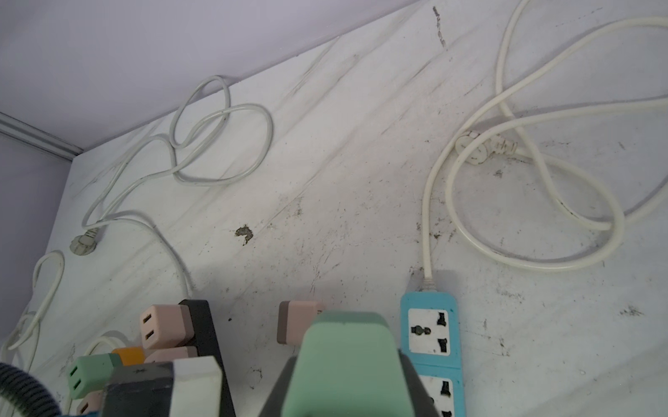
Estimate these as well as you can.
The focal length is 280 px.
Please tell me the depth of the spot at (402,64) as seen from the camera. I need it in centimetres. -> 37.9 cm, roughly.
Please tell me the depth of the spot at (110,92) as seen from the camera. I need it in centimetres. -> 57.6 cm, roughly.
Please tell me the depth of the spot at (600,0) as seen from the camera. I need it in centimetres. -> 29.5 cm, roughly.
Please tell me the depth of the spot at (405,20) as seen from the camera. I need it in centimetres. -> 39.9 cm, roughly.
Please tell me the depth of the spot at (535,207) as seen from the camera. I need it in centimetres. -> 26.2 cm, roughly.
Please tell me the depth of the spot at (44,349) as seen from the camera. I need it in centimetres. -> 51.3 cm, roughly.
